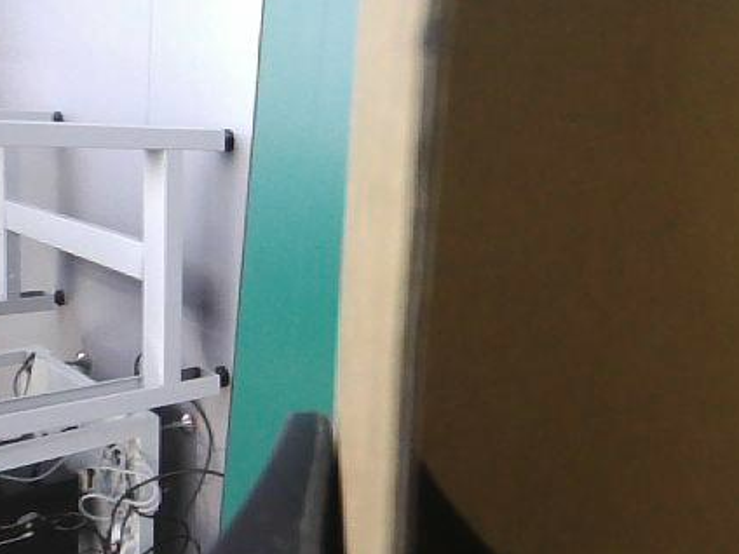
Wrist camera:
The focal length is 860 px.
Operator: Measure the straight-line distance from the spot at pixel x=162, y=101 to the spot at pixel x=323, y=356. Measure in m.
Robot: approx 1.82 metres
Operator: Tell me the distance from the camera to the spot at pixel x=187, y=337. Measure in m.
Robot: 2.09 metres or so.
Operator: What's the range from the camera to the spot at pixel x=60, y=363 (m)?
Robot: Roughly 2.40 metres.
